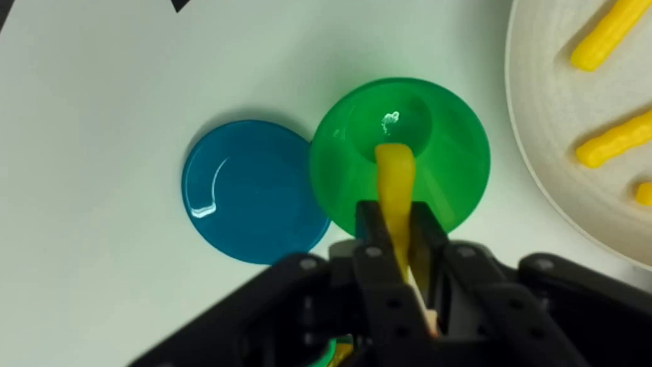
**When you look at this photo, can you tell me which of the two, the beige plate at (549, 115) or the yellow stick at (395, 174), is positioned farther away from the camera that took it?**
the beige plate

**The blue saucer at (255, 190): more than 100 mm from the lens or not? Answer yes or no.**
yes

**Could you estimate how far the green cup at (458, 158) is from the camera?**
213 mm

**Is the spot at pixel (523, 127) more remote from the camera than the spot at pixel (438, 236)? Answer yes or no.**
yes

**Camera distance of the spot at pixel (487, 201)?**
292 mm

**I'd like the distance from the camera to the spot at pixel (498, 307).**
99 mm

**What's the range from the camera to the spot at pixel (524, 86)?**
250 mm

